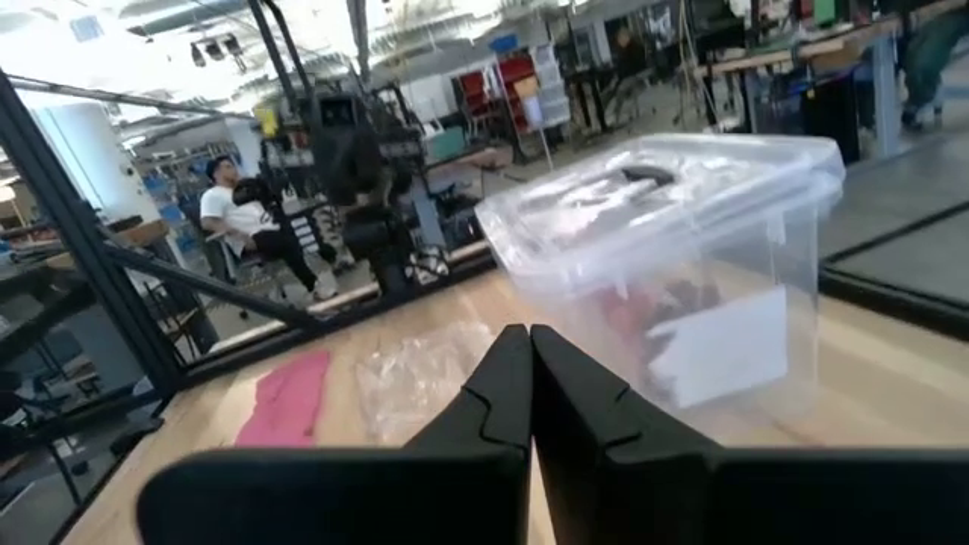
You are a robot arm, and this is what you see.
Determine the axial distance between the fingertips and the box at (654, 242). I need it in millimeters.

142 mm.

